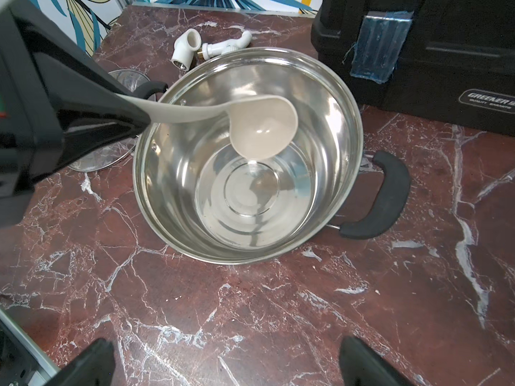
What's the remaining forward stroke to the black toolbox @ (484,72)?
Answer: About 224 millimetres along the axis.
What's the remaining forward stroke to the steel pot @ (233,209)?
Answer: About 275 millimetres along the axis.
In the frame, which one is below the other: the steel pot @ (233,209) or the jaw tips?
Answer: The jaw tips appear below the steel pot @ (233,209) in the frame.
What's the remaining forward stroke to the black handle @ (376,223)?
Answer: About 117 millimetres along the axis.
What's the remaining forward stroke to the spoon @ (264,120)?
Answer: About 261 millimetres along the axis.
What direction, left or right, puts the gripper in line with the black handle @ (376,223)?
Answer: Pretty sure it's right.
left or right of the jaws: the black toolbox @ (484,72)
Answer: Right!
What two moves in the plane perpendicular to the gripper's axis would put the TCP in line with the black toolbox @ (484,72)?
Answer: Go 269 millimetres to the right and 96 millimetres up.
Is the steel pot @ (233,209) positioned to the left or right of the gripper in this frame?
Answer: Right, I think.
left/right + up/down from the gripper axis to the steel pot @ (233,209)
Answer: In the gripper's frame, pointing the fingers straight at the steel pot @ (233,209) calls for a shift of 13 millimetres to the right and 78 millimetres down.
